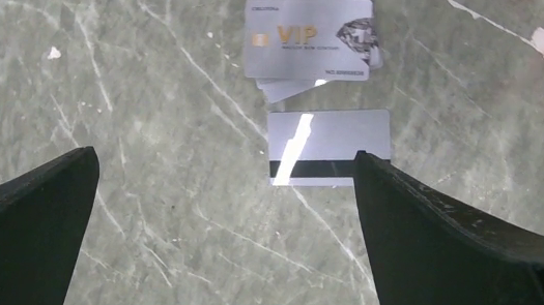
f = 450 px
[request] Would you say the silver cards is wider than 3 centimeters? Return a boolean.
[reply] true
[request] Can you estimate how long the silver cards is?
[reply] 8.7 centimeters
